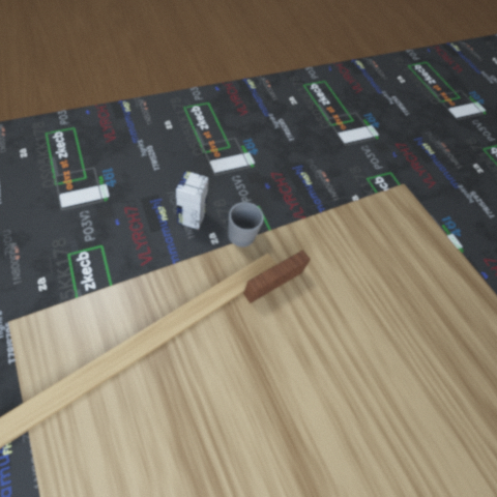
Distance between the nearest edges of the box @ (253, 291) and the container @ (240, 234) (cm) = 3.5 centimeters
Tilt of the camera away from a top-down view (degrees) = 31 deg
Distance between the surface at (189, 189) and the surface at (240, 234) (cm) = 5.9 centimeters
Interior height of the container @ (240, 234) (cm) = 3.0 centimeters
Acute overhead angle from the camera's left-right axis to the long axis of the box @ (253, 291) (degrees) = 35 deg
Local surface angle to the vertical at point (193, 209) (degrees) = 0 deg
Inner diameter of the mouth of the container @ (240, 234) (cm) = 2.8 centimeters
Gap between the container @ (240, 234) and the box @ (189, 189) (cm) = 2.5 centimeters
